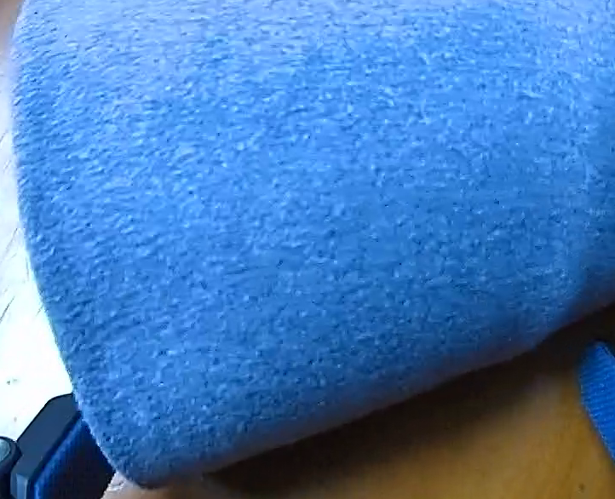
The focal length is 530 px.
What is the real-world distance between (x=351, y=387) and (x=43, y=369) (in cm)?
8.3

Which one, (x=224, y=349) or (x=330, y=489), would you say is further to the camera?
(x=330, y=489)

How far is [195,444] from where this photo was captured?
71 mm

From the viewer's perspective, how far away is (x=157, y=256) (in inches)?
2.62

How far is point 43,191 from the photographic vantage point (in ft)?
0.215

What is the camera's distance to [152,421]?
0.223 feet

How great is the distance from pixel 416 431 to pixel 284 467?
0.028 meters

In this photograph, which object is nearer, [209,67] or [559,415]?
[209,67]

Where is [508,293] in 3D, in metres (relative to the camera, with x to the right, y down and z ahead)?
(0.030, 0.007, 0.075)

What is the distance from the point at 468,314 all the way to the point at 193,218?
0.041m

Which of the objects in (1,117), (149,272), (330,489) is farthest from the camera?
(1,117)

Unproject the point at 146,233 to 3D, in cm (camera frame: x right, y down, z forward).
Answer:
(-2.1, -0.2, 6.6)

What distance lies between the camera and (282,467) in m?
0.104

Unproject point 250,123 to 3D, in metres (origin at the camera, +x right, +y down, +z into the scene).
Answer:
(-0.008, -0.017, 0.069)

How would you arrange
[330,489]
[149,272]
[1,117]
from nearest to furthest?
[149,272]
[330,489]
[1,117]

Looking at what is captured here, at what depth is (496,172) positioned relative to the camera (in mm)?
71

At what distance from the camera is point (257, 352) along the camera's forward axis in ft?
0.226

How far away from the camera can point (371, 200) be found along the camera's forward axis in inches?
2.72

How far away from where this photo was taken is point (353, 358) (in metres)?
0.071

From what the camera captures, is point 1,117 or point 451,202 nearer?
point 451,202

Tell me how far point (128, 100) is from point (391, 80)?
0.038 m

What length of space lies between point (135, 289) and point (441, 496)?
75 mm

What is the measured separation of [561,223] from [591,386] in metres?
0.048
